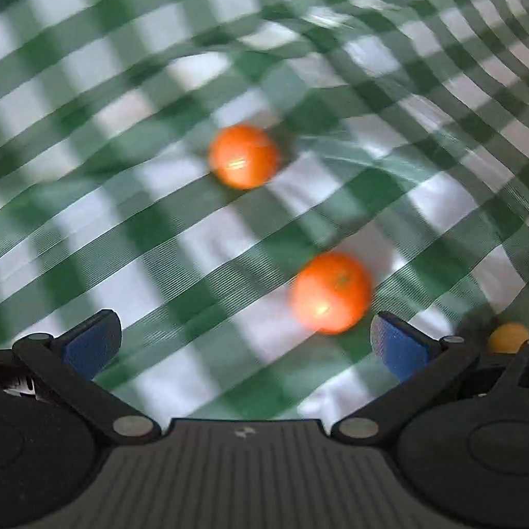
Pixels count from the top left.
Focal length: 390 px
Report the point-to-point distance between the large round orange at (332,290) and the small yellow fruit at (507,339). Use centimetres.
That's roughly 9.6 centimetres.
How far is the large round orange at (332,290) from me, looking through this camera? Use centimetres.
The depth is 16.9 centimetres.
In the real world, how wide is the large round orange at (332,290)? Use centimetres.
4.0 centimetres, roughly.
